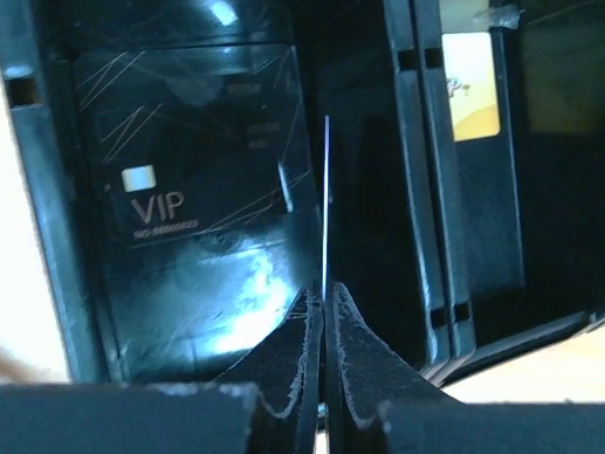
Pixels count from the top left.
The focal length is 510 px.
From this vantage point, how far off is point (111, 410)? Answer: 3.3 cm.
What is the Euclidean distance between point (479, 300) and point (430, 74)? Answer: 15.4 cm.
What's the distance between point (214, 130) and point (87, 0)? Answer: 8.0 cm.
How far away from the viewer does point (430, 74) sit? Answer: 16.8 cm.
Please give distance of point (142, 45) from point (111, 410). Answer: 18.8 cm.
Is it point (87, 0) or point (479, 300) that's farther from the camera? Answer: Point (479, 300).
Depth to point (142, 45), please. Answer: 19.6 cm.
